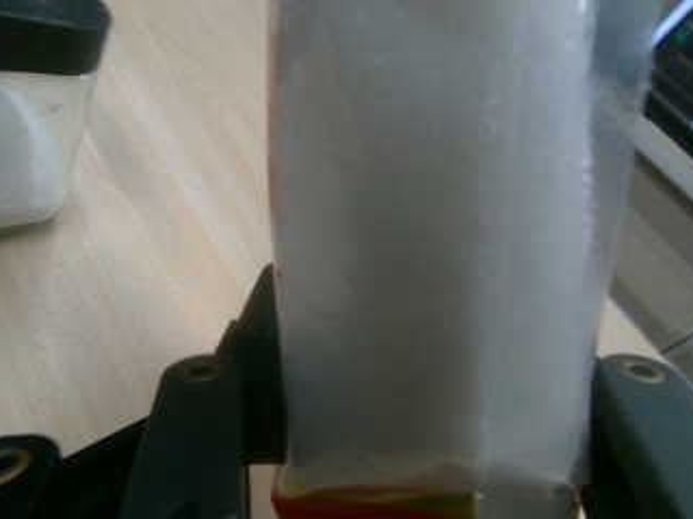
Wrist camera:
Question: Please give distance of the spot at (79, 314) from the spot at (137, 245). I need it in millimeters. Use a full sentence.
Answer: The direct distance between the spot at (79, 314) and the spot at (137, 245) works out to 41 millimeters.

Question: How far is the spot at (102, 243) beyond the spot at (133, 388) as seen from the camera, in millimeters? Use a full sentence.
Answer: Along the optical axis, the spot at (102, 243) is offset behind the spot at (133, 388) by 29 millimeters.

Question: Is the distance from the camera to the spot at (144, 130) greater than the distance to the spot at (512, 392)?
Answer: Yes

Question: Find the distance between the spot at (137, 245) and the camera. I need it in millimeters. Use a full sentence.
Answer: From the viewpoint of this photo, the spot at (137, 245) is 195 millimeters away.

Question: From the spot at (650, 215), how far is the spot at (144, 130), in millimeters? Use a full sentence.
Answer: As the crow flies, the spot at (650, 215) to the spot at (144, 130) is 1402 millimeters.

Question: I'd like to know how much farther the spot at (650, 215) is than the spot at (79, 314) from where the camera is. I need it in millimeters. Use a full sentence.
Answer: Relative to the camera, the spot at (650, 215) is deeper than the spot at (79, 314) by 1118 millimeters.

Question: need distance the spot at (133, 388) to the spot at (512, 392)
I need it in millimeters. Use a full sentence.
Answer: As the crow flies, the spot at (133, 388) to the spot at (512, 392) is 136 millimeters.

